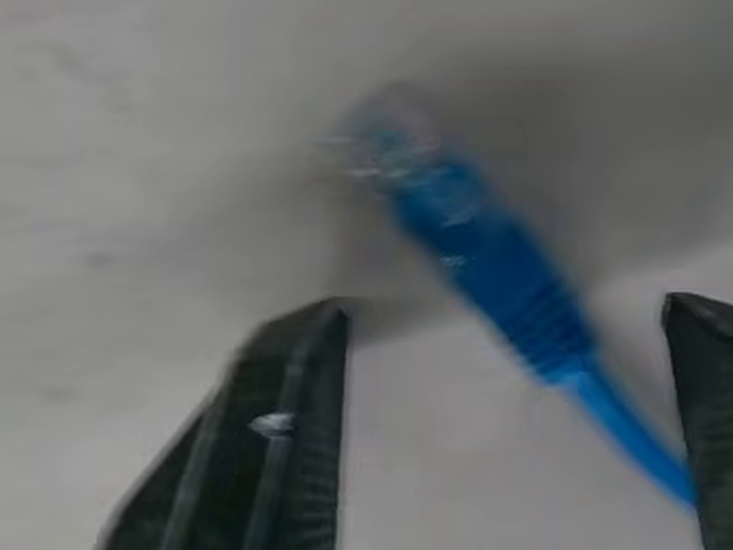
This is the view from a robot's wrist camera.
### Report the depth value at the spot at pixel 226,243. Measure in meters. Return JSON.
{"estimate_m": 0.102}

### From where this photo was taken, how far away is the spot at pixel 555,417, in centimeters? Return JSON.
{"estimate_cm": 10.6}

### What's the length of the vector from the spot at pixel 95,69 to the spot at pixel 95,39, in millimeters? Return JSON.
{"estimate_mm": 3}

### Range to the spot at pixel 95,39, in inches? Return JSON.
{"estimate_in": 3.7}

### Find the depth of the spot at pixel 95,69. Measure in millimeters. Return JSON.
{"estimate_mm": 96}

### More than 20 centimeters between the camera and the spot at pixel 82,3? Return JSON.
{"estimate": false}

